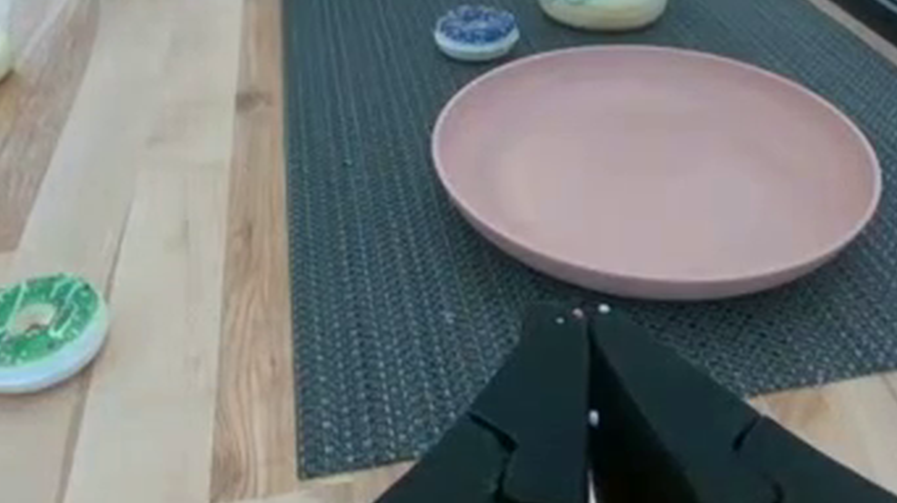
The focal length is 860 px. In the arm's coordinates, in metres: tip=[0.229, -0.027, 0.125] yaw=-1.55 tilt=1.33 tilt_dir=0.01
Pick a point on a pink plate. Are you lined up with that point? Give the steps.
Pink plate: at (659, 171)
Where the gripper would land if lowered straight down: below the picture
Offset right in the picture ≈ 0.070 m
Offset up in the picture ≈ 0.257 m
Picture right, in the arm's axes = (cos(yaw), sin(yaw)) = (cos(-1.55), sin(-1.55)) = (0.021, -1.000)
Picture up, in the arm's axes = (-sin(yaw), cos(yaw)) = (1.000, 0.021)
Move = offset right × picture right + offset up × picture up = 0.070 × (0.021, -1.000) + 0.257 × (1.000, 0.021) = (0.258, -0.065) m
Goal = tip + move = (0.229, -0.027) + (0.258, -0.065) = (0.487, -0.092) m
Length of the move = √(0.258² + (-0.065)²) = 0.266 m
Lined up (within 0.02 m)? 0.266 ≥ 0.02, so no
